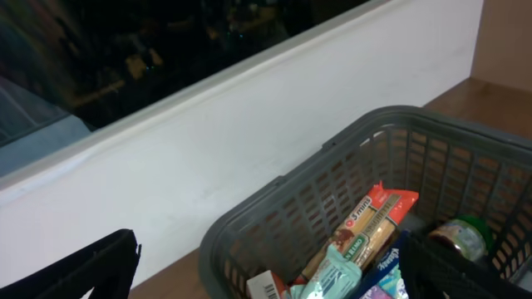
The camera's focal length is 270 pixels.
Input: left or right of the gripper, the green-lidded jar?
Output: Right.
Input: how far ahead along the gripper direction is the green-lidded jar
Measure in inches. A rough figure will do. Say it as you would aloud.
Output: Nine inches.
